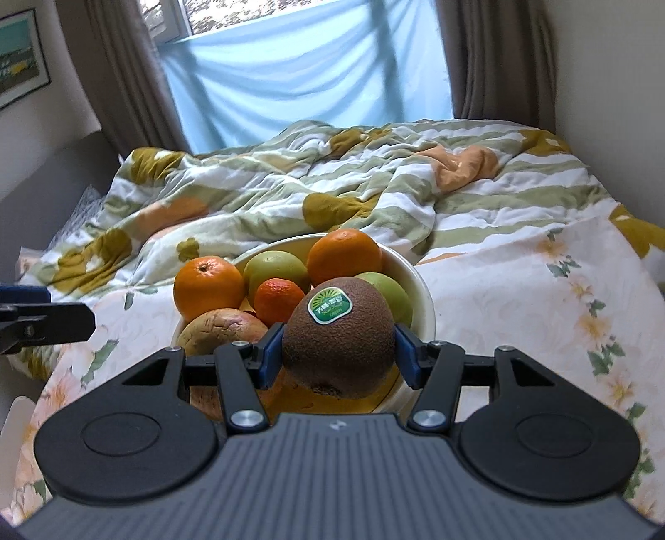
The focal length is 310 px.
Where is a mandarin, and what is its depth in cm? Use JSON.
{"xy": [345, 254], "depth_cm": 22.0}
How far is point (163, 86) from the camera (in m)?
1.103
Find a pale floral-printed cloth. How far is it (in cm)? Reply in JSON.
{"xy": [569, 295], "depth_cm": 20.2}
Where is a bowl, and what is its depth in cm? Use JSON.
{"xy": [393, 396], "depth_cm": 14.2}
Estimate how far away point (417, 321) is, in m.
0.193
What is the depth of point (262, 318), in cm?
19.5
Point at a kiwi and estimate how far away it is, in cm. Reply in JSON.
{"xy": [345, 357], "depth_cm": 10.8}
